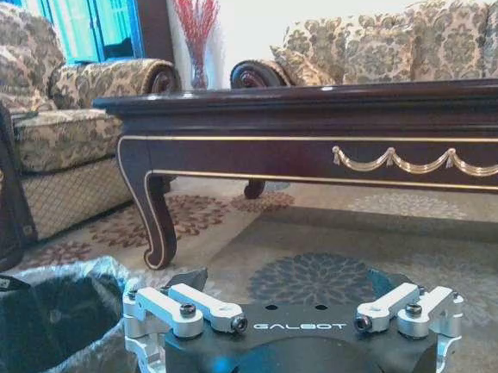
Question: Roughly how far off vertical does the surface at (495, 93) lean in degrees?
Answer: 31

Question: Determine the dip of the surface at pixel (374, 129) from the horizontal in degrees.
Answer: 85

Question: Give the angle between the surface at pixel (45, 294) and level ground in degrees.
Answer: 73

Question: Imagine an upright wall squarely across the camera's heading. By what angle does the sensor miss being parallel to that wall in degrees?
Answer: 16

